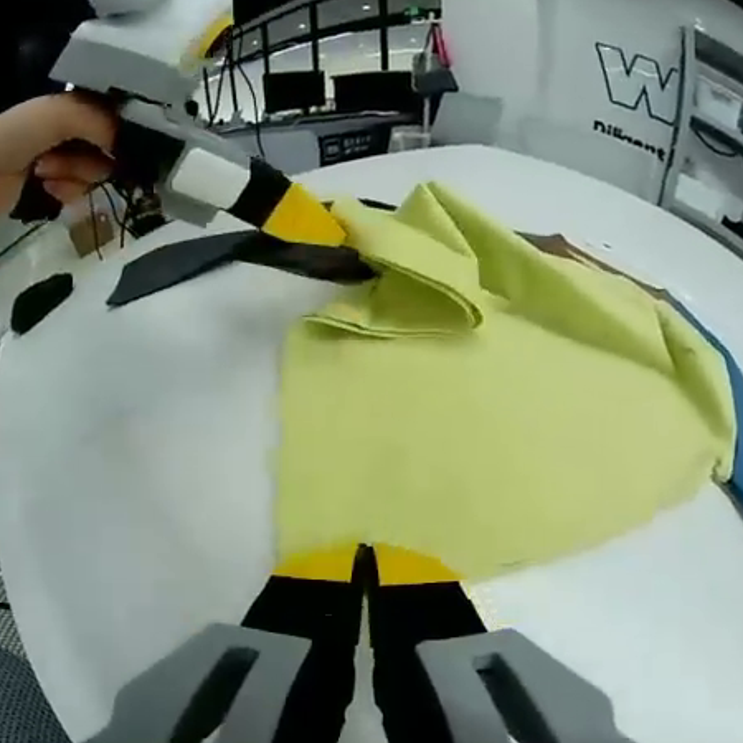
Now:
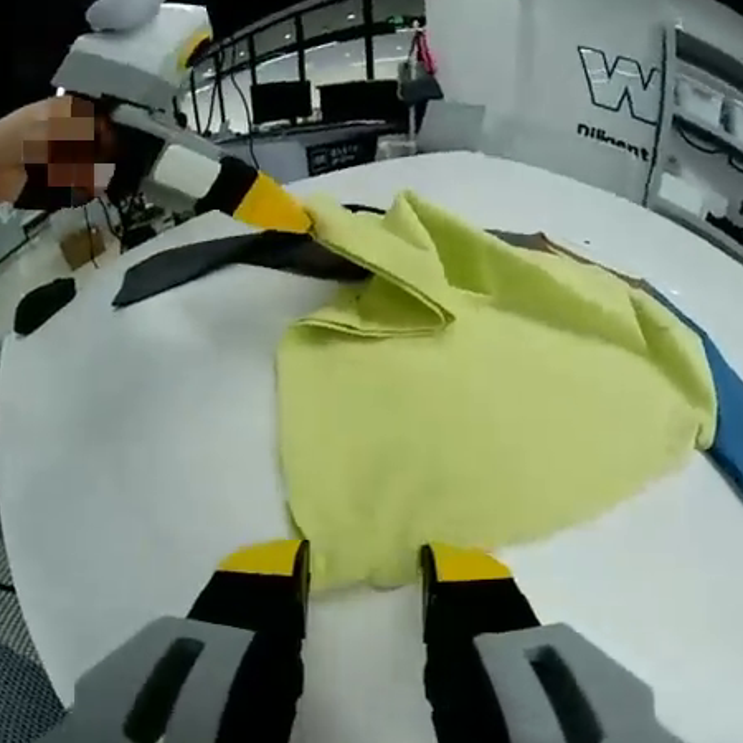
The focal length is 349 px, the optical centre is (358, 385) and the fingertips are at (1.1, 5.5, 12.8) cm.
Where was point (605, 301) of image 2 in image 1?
[630, 314]
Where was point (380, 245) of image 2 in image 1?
[407, 243]
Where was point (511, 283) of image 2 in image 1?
[535, 288]
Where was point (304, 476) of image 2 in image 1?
[304, 484]
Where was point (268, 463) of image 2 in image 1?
[268, 468]
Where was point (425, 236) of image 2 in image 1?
[455, 234]
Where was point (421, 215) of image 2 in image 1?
[450, 210]
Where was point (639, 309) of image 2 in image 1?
[665, 326]
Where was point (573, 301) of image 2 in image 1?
[597, 312]
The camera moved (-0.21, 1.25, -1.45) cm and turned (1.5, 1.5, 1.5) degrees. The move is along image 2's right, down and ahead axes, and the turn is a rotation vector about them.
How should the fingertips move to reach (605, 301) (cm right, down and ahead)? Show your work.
Match in image 1: (630, 314)
Lens distortion: noticeable, but triangulation still works here
Without the rotation = (630, 314) rotated by (-1.5, -1.5, -1.5) degrees = (612, 318)
Parallax in y = 318 - 301 = 17 px
Pixels from centre = 318 - 385 = -67 px
Depth = (focal length × move down - pixels from centre × move ahead) / parallax = (349 × 1.25 - (-67) × (-1.45)) / 17 = (436.25 - 97.15) / 17 = 339.1 / 17 = 19.9 cm
Right of the camera ≈ 17.7 cm
Down from the camera ≈ -6.0 cm
Offset = (right, down, depth) - fingertips = (17.7, -6.0, 19.9) - (1.1, 5.5, 12.8) = (16.6, -11.5, 7.1) cm
Between the fingers? no
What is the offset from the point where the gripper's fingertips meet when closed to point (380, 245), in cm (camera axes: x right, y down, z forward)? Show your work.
Match in image 1: (407, 243)
Lens distortion: too large to triangulate
Depth by eye ≈ 19.7 cm
Right of the camera ≈ 1.3 cm
Down from the camera ≈ -8.4 cm
Offset = (right, down, depth) - fingertips = (1.3, -8.4, 19.7) - (1.1, 5.5, 12.8) = (0.2, -13.9, 6.9) cm
Between the fingers? no
